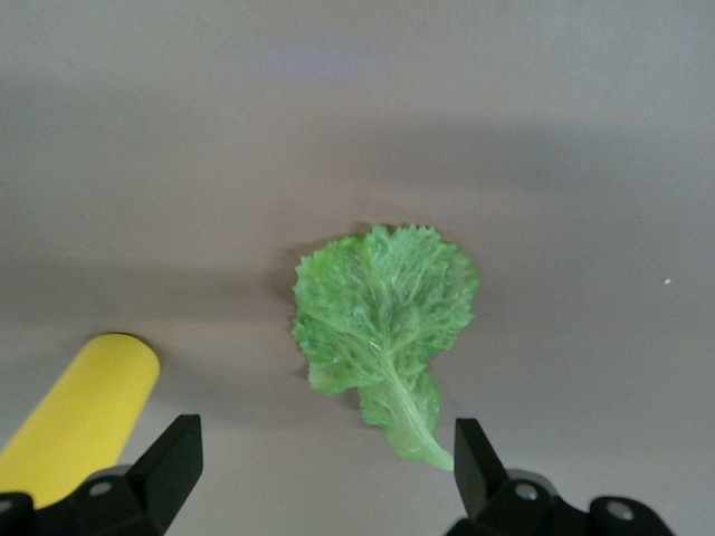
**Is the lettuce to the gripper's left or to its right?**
right

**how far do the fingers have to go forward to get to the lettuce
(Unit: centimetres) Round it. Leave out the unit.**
10

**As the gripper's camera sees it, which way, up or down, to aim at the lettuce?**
up

